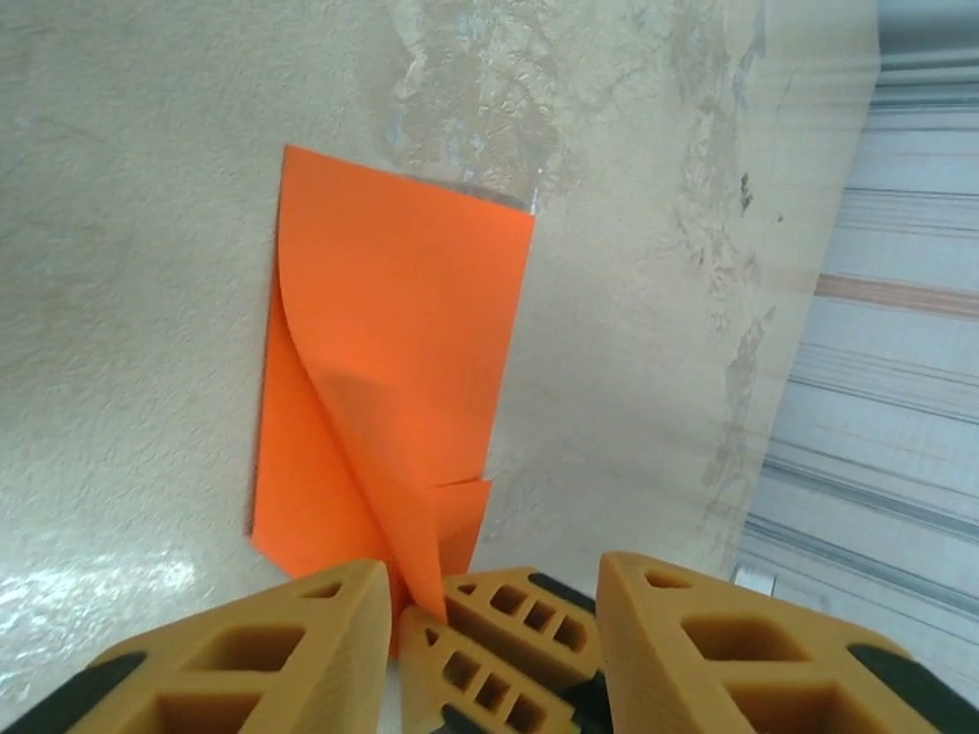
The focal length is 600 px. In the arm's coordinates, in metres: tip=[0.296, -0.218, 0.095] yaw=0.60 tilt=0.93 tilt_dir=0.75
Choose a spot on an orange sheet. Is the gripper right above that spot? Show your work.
Orange sheet: at (400, 271)
Spot straight below the gripper: (216, 439)
Offset right in the picture ≈ 0.059 m
Offset up in the picture ≈ 0.031 m
Picture right, in the arm's axes = (cos(yaw), sin(yaw)) = (cos(0.60), sin(0.60)) = (0.825, 0.565)
Picture up, in the arm's axes = (-sin(yaw), cos(yaw)) = (-0.565, 0.825)
Move = offset right · picture right + offset up · picture up = 0.059 · (0.825, 0.565) + 0.031 · (-0.565, 0.825) = (0.031, 0.059) m
Goal = tip + move = (0.296, -0.218) + (0.031, 0.059) = (0.327, -0.159) m
Length of the move = √(0.031² + 0.059²) = 0.067 m
Lined up (within 0.02 m)? 0.067 ≥ 0.02, so no
